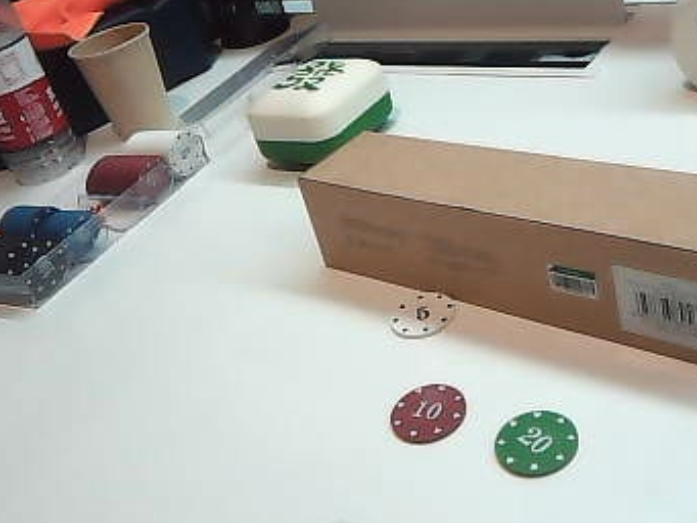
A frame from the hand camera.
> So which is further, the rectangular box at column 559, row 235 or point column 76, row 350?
Point column 76, row 350
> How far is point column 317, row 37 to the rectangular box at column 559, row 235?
611 mm
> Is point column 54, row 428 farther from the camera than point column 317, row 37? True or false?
False
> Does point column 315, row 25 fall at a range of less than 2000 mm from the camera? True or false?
True
